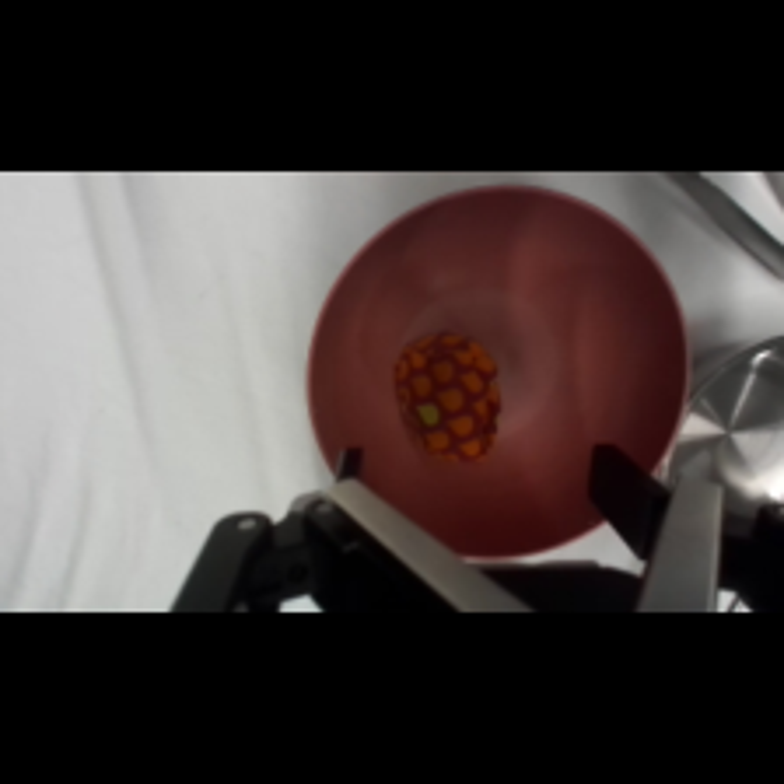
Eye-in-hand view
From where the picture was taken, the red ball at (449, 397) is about 216 millimetres away.
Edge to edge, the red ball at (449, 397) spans 53 millimetres.
